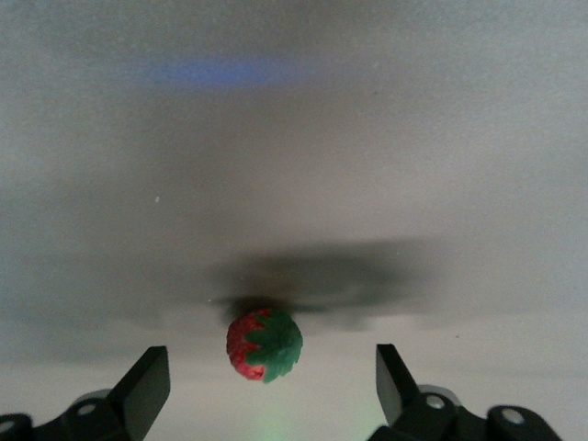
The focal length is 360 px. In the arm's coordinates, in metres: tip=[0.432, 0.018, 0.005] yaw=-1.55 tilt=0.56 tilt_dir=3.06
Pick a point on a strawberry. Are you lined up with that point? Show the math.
Strawberry: at (264, 339)
Going straight down, the gripper lands at: (272, 351)
Error right in the picture ≈ -0.003 m
Error up in the picture ≈ 0.016 m
Picture right, in the arm's axes = (cos(yaw), sin(yaw)) = (cos(-1.55), sin(-1.55)) = (0.021, -1.000)
Picture up, in the arm's axes = (-sin(yaw), cos(yaw)) = (1.000, 0.021)
Move = error right * picture right + error up * picture up = -0.003 * (0.021, -1.000) + 0.016 * (1.000, 0.021) = (0.016, 0.003) m
New position = tip + move = (0.432, 0.018) + (0.016, 0.003) = (0.448, 0.021) m
Length of the move = sqrt(0.016^2 + 0.003^2) = 0.016 m
Lined up (within 0.02 m)? 0.016 < 0.02, so yes
